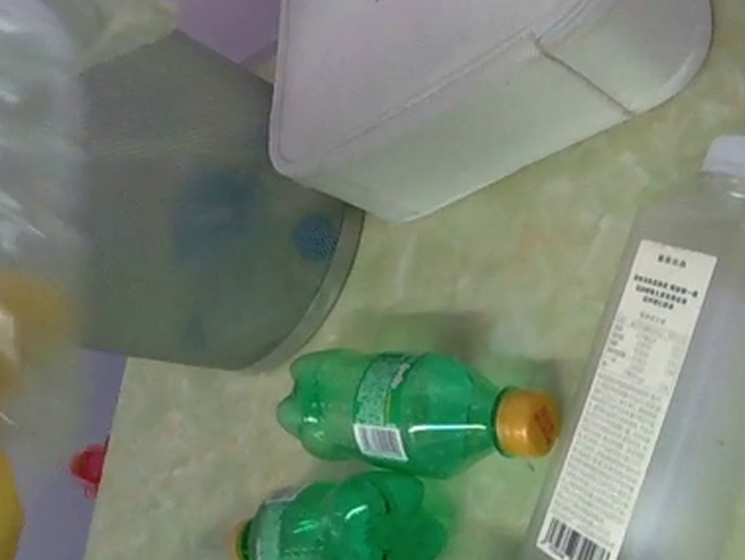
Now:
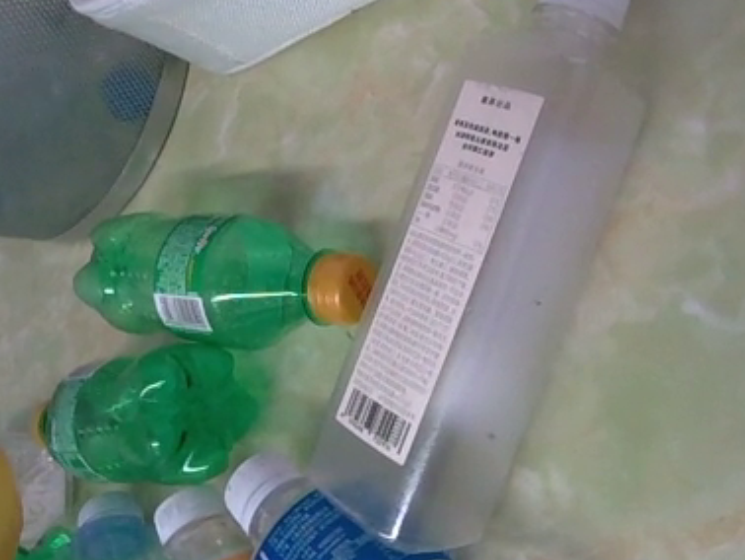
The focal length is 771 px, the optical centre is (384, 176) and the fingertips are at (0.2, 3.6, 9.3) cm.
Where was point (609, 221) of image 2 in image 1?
out of view
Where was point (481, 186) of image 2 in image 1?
[663, 335]
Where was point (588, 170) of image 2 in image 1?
out of view
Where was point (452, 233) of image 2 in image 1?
[639, 377]
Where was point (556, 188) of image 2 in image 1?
[733, 337]
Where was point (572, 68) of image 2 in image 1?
[741, 231]
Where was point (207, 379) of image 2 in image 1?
[402, 505]
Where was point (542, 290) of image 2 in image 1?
[725, 431]
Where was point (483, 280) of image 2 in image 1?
[670, 421]
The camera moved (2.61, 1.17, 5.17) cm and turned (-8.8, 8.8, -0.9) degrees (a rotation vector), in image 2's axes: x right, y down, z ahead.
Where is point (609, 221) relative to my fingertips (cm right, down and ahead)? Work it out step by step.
In image 1: out of view, so can't triangulate
Depth by eye ≈ 28.0 cm
Right of the camera = (x - centre x) * depth / focal length = (609 - 384) * 28.0 / 771 = 8.2 cm
Down from the camera = (y - centre y) * depth / focal length = (221 - 176) * 28.0 / 771 = 1.6 cm
Offset = (right, down, depth) - fingertips = (8.2, 1.6, 28.0) - (0.2, 3.6, 9.3) = (8.0, -2.0, 18.7) cm
Would the fingertips close on that exact spot? no
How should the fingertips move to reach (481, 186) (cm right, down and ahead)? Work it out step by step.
In image 1: (663, 335)
Lens distortion: small
With the camera's turn undone = (663, 335) rotated by (8.8, -8.8, 0.9) degrees = (530, 213)
Parallax in x = 530 - 481 = 49 px
Pixels from centre = 530 - 384 = 146 px
Depth = (focal length * move right - pixels from centre * move ahead) / parallax = (771 * 2.61 - 146 * 5.17) / 49 = (2012.31 - 754.82) / 49 = 1257.49 / 49 = 25.7 cm
Right of the camera = (x - centre x) * depth / focal length = (481 - 384) * 25.7 / 771 = 3.2 cm
Down from the camera = (y - centre y) * depth / focal length = (186 - 176) * 25.7 / 771 = 0.3 cm
Offset = (right, down, depth) - fingertips = (3.2, 0.3, 25.7) - (0.2, 3.6, 9.3) = (3.0, -3.3, 16.4) cm
Would the fingertips close on that exact spot? no
